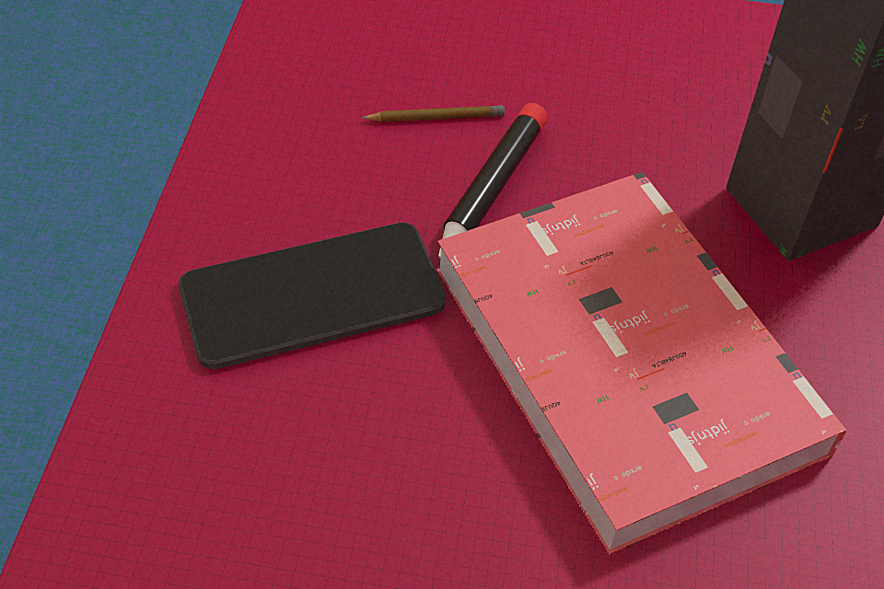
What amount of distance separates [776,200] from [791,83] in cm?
8.2

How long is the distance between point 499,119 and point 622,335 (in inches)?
8.49

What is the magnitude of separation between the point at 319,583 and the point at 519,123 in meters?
0.342

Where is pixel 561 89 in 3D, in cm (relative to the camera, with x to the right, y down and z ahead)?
(8.4, -14.5, 85.9)

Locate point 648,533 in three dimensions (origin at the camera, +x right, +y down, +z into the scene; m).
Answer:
(0.109, 0.126, 0.643)

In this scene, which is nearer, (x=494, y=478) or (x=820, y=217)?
(x=494, y=478)

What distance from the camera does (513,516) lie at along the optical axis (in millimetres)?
648

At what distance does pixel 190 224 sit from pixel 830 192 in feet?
1.291

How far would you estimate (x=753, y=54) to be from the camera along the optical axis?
35.03 inches

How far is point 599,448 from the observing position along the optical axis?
2.111 feet

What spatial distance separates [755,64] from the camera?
34.76 inches

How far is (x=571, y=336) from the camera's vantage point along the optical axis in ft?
2.261

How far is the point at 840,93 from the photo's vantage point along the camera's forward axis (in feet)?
2.186

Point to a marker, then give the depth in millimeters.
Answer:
[496, 171], 782 millimeters

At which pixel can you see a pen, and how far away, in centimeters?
(437,113), 83.1 centimeters

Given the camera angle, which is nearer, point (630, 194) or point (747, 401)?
point (747, 401)

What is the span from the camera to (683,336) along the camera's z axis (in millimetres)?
692

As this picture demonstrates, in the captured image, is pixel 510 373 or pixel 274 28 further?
pixel 274 28

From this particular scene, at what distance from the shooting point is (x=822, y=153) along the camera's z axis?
2.289 ft
